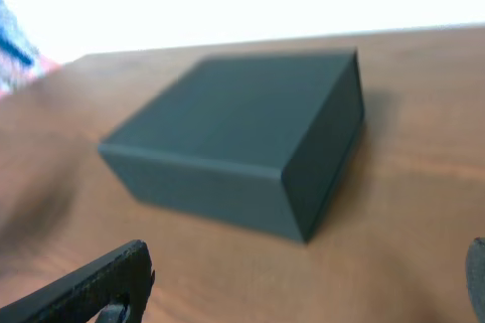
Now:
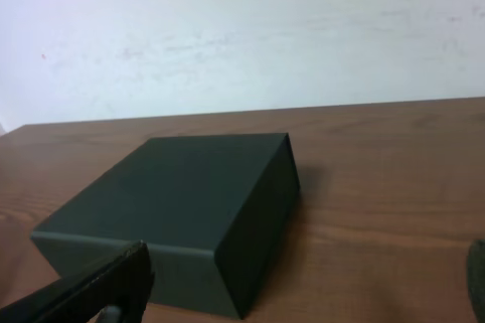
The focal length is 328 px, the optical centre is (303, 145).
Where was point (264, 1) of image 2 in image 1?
out of view
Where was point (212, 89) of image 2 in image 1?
[266, 11]
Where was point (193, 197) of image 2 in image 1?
[255, 116]
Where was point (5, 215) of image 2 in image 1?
[77, 134]
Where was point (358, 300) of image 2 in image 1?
[434, 235]
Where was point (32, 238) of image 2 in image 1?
[99, 151]
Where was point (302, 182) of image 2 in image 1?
[366, 110]
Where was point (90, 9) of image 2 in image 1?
out of view
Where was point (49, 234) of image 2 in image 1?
[115, 149]
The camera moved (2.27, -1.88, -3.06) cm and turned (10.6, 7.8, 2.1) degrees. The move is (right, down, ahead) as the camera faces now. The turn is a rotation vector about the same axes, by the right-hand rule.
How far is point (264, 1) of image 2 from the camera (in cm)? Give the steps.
In image 1: out of view, so can't triangulate
Depth: about 58.6 cm
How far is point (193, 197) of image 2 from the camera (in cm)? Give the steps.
In image 1: (255, 116)
Lens distortion: small
Corrected for the turn = (255, 116) rotated by (-10.6, -7.8, -2.1) degrees = (208, 180)
Disparity in y = 180 - 197 = -17 px
Pixels from centre = 180 - 145 = 35 px
Depth = (focal length * move down - pixels from centre * move ahead) / disparity = (328 * (-1.88) - 35 * (-3.06)) / (-17) = (-616.64 - (-107.1)) / (-17) = -509.54 / (-17) = 30.0 cm
